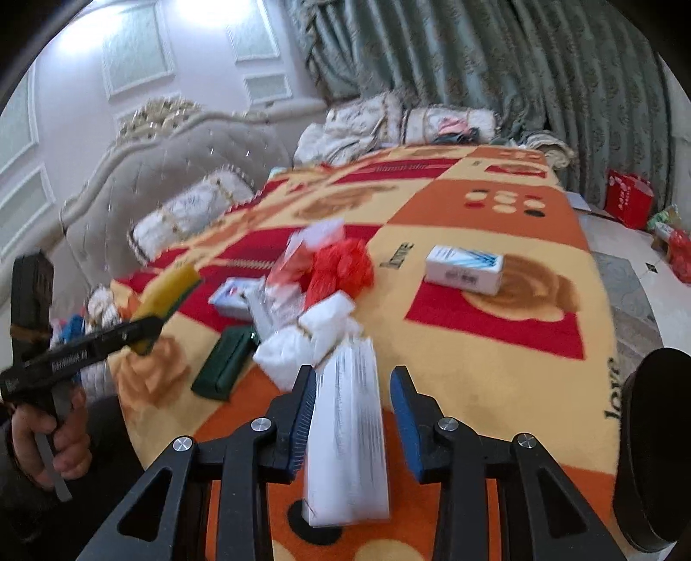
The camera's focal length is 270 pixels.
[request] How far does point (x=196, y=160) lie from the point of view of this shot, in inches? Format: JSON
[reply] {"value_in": 42.1}
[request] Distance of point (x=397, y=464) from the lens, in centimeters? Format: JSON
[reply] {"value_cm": 13.7}
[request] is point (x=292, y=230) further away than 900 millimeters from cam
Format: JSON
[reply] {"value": false}
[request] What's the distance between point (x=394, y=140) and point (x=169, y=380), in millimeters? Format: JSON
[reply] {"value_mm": 1905}
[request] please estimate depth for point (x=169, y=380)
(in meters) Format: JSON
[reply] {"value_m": 0.238}
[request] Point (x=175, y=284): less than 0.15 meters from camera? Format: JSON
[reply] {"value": false}
